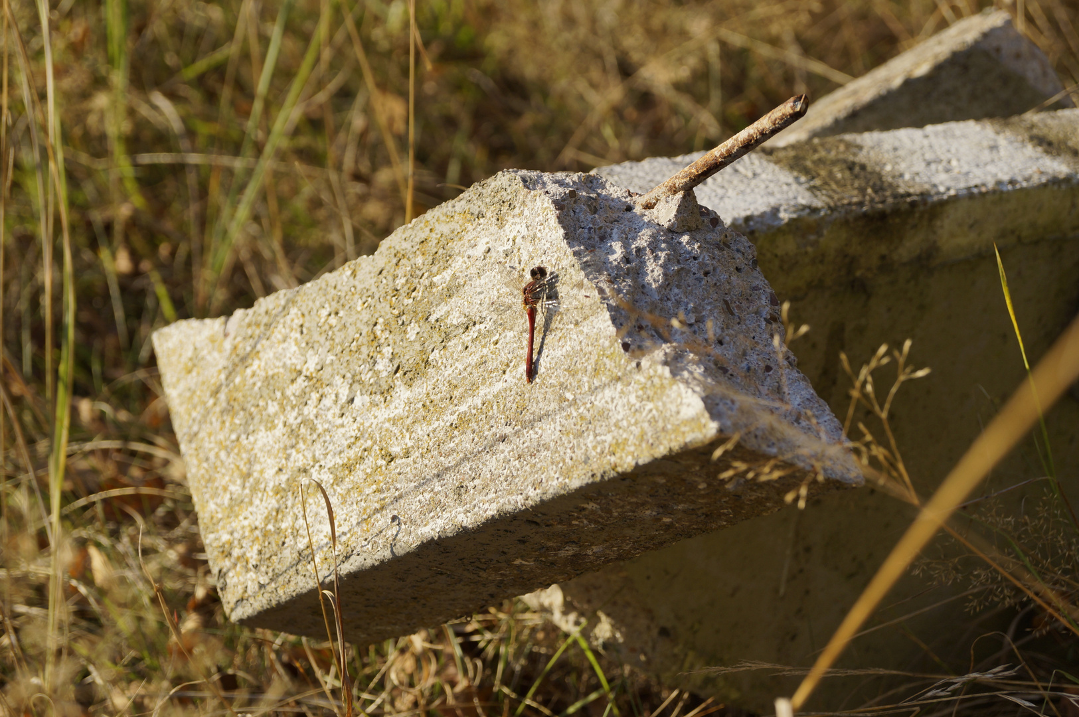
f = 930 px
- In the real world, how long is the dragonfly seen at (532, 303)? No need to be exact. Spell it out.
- four centimetres
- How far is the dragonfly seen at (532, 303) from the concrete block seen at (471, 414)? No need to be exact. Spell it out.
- four centimetres
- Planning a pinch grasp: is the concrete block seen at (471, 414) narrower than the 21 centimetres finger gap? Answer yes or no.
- yes
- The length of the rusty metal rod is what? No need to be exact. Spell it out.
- six centimetres
